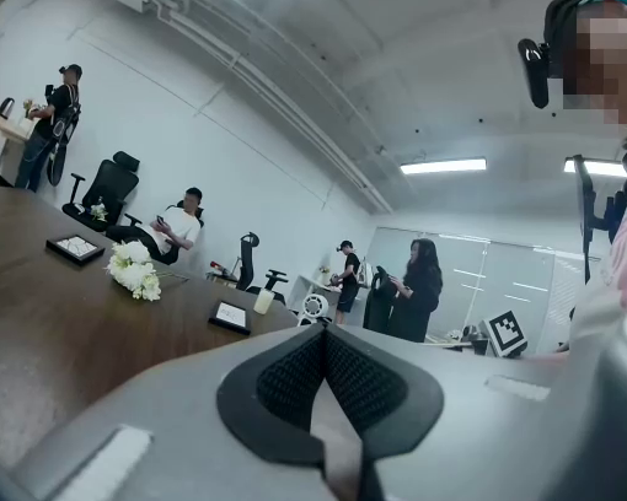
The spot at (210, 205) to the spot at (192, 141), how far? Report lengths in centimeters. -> 88.1
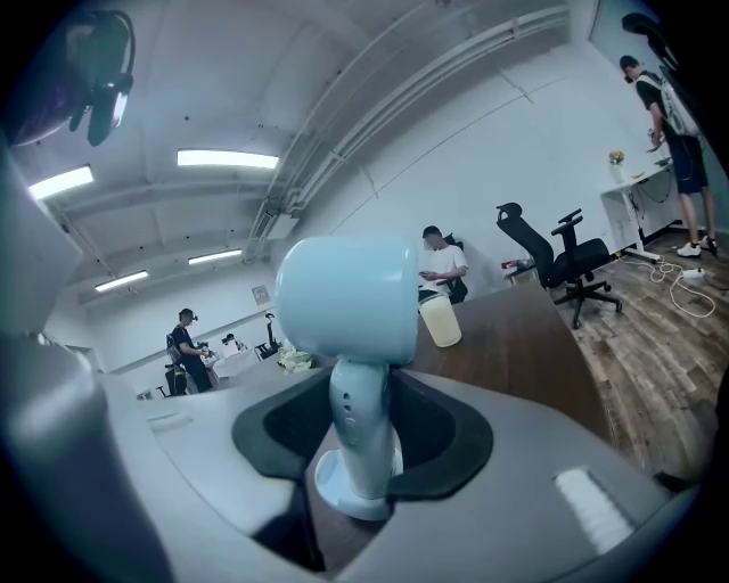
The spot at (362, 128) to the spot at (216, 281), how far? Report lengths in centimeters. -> 510.4
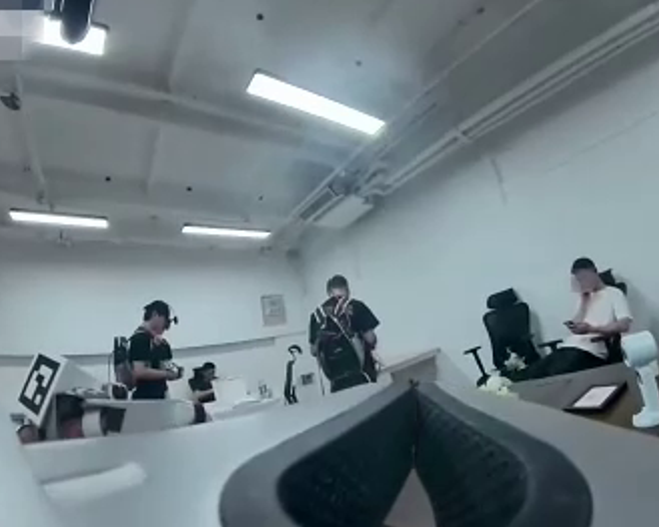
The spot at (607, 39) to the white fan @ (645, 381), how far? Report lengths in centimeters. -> 269.0
